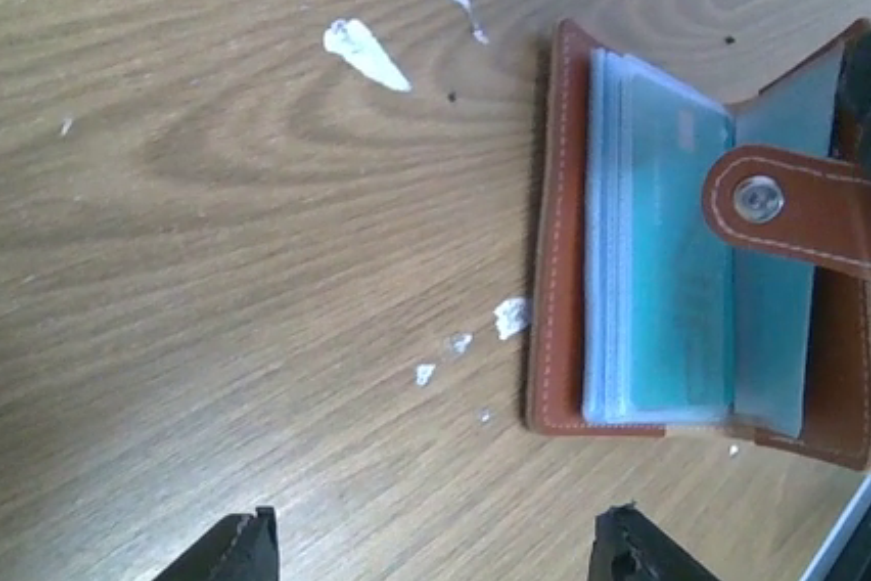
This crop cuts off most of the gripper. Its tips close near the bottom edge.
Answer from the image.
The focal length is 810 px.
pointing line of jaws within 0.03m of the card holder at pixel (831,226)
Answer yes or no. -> no
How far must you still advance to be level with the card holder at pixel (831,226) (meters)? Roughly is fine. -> 0.07m ahead.
